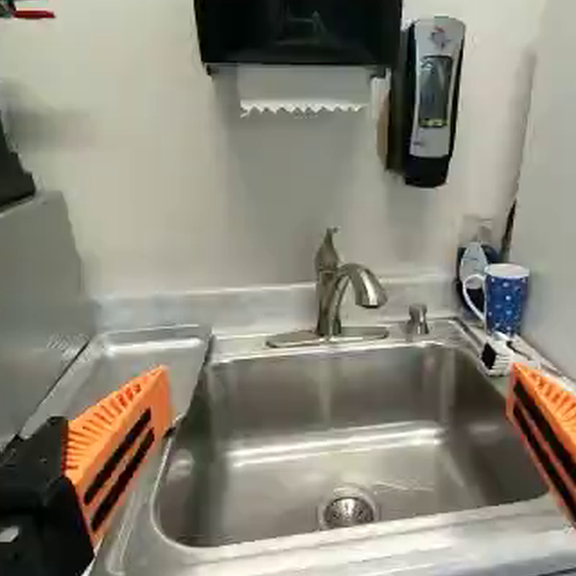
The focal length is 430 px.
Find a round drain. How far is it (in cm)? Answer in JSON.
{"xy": [349, 508], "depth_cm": 77.6}
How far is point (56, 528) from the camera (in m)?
0.111
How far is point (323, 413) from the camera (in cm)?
89.9
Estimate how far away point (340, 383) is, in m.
0.889
